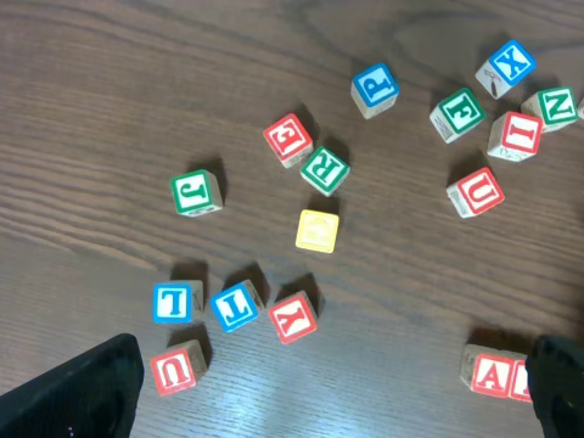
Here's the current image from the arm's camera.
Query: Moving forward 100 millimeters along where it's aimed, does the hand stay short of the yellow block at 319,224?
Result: yes
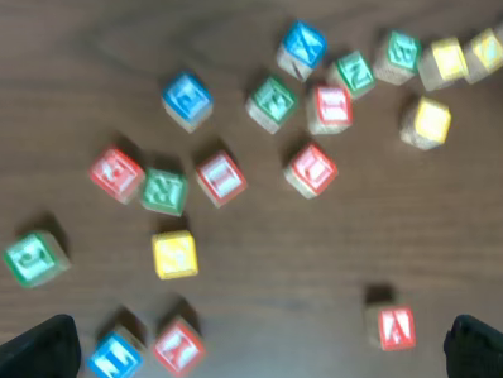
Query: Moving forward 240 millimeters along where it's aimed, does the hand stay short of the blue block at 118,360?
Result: no
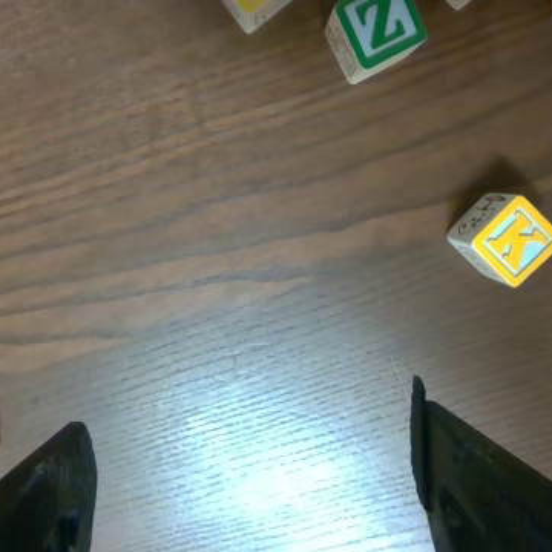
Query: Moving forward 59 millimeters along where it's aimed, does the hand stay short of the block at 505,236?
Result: yes
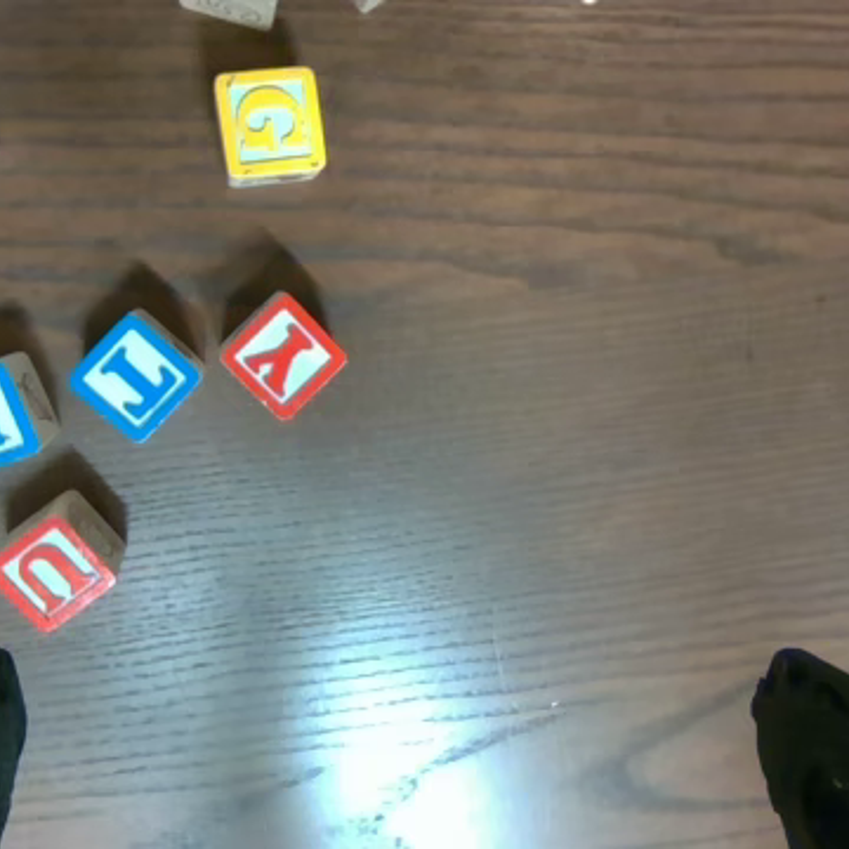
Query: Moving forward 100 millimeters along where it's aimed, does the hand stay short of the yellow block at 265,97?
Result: yes
